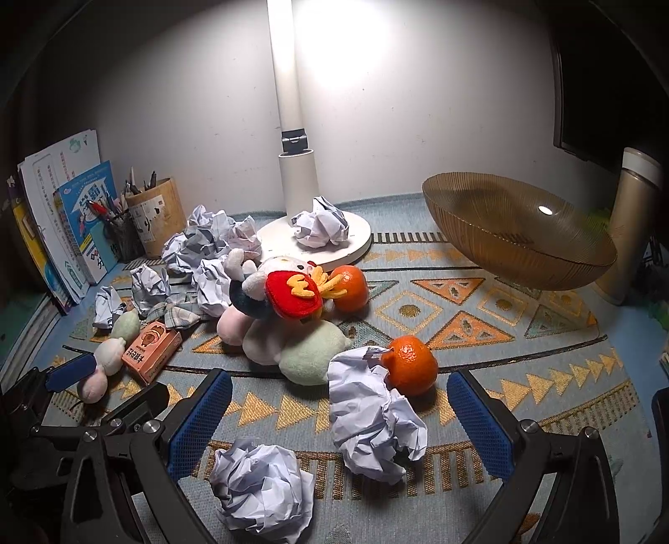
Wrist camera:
Q1. I'd like the distance from the camera to the surface at (x=177, y=428).
A1. 6.4 cm, roughly.

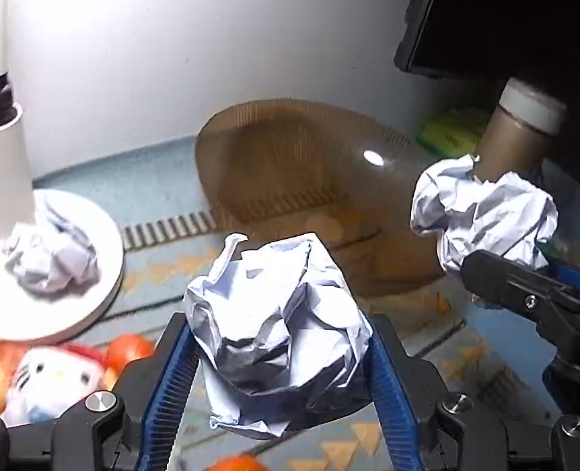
Q2. I'd like the distance from the camera to the surface at (x=159, y=310).
A2. 29.6 cm, roughly.

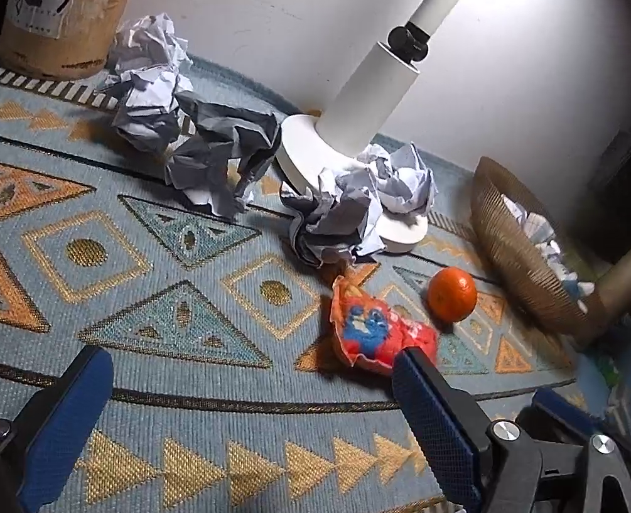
Q3. I'd like the distance from the camera to the surface at (x=103, y=152).
A3. 19.7 cm, roughly.

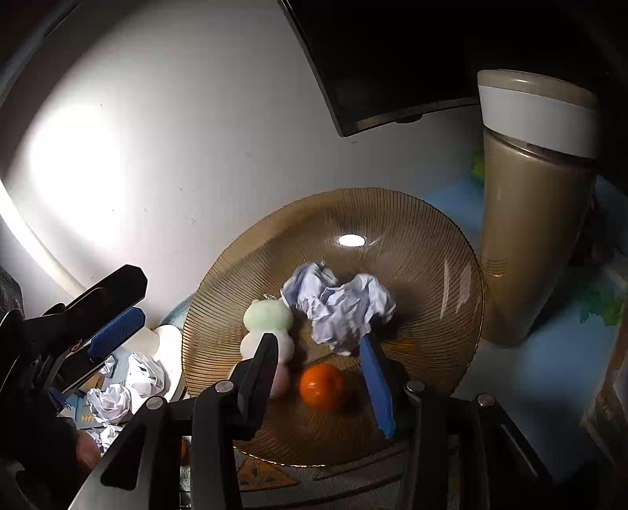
Q4. I'd like the distance from the camera to the surface at (x=176, y=338).
A4. 29.9 cm, roughly.

